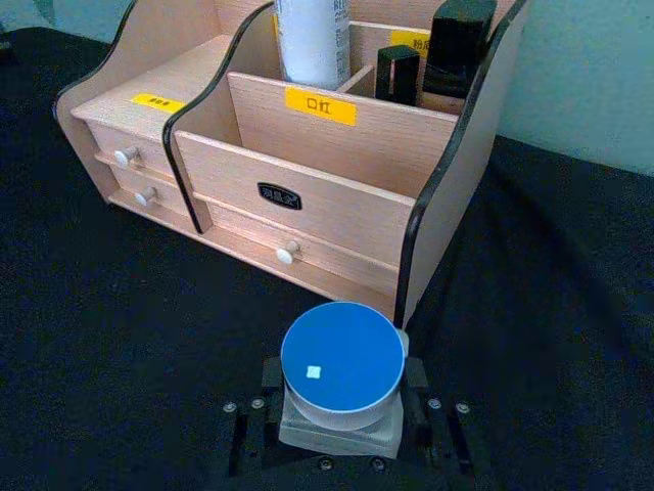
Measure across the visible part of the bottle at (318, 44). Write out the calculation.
Actual size ≈ 4.2 cm
Edges: (280, 45), (348, 44)
Apparent size = √((348 - 280)² + (45 - 44)²) = 68 px
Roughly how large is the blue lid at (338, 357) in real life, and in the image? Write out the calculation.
Actual size ≈ 4.5 cm
Edges: (281, 357), (404, 357)
Apparent size = 404 - 281 = 123 px
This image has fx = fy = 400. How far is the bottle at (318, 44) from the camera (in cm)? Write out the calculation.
Depth = focal length · actual size / apparent size = 400 · 4.2 / 68 = 24.7 cm
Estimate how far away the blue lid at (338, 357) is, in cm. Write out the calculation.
Depth = focal length · actual size / apparent size = 400 · 4.5 / 123 = 14.6 cm
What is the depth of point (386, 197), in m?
0.195
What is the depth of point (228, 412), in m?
0.132
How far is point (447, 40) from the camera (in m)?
0.207
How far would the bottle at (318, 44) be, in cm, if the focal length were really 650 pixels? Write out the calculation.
Depth = focal length · actual size / apparent size = 650 · 4.2 / 68 = 40.1 cm
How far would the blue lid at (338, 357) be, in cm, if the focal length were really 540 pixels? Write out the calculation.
Depth = focal length · actual size / apparent size = 540 · 4.5 / 123 = 19.8 cm
